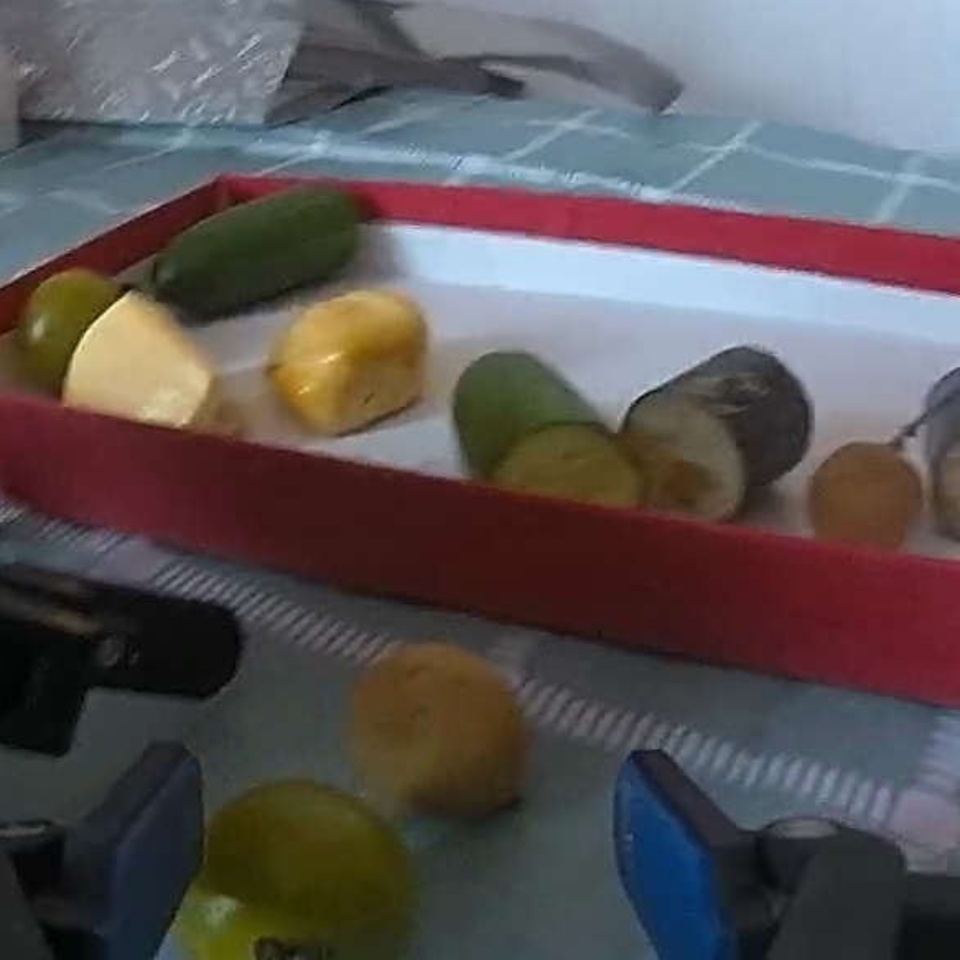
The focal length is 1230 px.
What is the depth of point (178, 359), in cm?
31.0
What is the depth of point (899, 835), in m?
0.19
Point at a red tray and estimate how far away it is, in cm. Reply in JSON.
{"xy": [613, 611], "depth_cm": 23.7}
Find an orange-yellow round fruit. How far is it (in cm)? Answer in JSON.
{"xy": [440, 726], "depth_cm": 19.5}
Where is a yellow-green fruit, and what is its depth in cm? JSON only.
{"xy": [303, 899], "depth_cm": 13.6}
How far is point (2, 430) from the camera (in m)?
0.28
